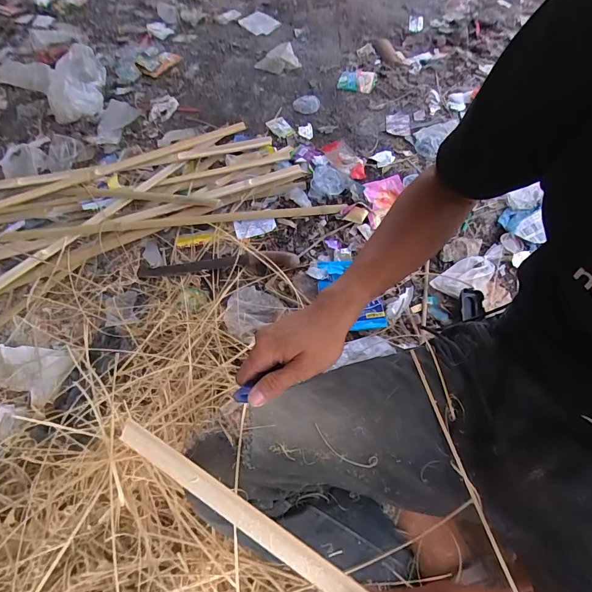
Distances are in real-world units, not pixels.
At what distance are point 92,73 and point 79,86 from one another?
0.424 ft

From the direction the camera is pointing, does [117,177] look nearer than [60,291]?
No

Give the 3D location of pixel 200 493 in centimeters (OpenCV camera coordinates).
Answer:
(-8.5, 17.8, 32.8)

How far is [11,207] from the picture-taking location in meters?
1.04

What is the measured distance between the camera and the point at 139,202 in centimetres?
99.8

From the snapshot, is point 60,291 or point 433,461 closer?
point 433,461

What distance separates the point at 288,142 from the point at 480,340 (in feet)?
2.75

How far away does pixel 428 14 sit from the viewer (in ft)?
4.40

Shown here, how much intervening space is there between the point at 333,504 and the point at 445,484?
147 mm

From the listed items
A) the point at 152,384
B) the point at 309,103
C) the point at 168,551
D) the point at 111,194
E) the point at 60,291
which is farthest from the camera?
the point at 309,103

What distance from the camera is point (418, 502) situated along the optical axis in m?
0.42

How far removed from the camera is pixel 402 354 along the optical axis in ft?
1.64

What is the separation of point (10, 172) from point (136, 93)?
456mm

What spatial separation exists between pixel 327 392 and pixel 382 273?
0.546 feet

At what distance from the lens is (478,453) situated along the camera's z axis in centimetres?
40.9

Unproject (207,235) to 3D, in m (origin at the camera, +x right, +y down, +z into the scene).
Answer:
(-0.229, -0.158, 0.942)

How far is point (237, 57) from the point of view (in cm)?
124.2

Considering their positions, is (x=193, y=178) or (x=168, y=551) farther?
(x=193, y=178)

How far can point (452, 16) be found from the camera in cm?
134.8

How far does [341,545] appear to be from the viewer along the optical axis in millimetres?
461

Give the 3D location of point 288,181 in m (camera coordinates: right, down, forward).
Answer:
(-0.019, -0.317, 0.990)

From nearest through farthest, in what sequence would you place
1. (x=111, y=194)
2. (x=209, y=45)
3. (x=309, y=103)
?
(x=111, y=194), (x=309, y=103), (x=209, y=45)

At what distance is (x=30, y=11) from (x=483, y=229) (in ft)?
6.15
